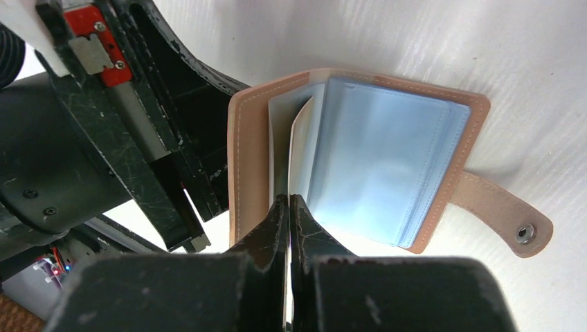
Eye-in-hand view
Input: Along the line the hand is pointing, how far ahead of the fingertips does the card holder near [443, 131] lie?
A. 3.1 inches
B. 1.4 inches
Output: B.
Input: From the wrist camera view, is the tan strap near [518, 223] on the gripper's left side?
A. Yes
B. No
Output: B.
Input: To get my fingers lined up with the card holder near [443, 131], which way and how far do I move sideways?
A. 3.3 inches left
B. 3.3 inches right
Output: B.
